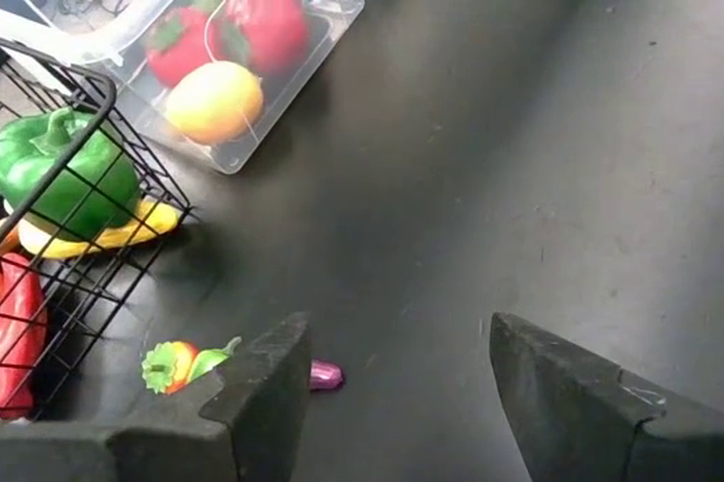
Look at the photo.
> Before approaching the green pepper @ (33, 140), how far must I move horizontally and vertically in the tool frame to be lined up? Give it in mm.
Move the gripper 208 mm left and 28 mm up.
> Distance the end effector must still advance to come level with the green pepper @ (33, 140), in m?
Approx. 0.176 m.
